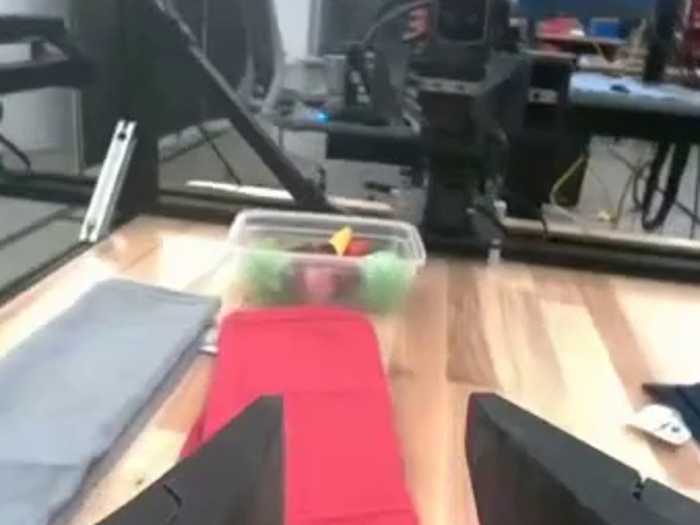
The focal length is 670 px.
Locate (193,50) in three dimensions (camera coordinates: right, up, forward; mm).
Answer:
(-170, 227, 725)

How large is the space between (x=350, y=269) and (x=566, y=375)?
0.189 meters

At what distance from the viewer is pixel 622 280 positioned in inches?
28.44

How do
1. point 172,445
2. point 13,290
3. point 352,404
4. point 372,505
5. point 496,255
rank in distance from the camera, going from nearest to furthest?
point 372,505 < point 172,445 < point 352,404 < point 13,290 < point 496,255

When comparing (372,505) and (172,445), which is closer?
(372,505)

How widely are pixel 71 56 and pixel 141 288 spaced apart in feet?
1.159

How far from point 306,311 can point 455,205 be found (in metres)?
0.272

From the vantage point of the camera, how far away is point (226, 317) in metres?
0.519

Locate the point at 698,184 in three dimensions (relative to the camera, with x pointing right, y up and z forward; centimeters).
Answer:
(261.9, 57.5, 521.0)

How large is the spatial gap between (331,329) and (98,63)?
45.5 centimetres

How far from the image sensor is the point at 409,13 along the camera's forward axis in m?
0.592

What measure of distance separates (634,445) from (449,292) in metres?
0.246

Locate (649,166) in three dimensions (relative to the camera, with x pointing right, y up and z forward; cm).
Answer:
(63.2, 20.1, 146.5)

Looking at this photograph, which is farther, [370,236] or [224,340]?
[370,236]

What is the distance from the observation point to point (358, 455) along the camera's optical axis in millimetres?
381

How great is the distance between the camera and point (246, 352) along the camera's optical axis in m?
0.472

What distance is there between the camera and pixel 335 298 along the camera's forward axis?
575 mm

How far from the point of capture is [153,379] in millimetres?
435

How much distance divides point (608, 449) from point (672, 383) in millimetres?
126

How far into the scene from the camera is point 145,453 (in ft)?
1.232

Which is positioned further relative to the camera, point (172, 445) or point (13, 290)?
point (13, 290)

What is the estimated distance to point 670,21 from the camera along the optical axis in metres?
1.017

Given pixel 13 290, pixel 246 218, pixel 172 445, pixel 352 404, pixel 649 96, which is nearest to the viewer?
pixel 172 445
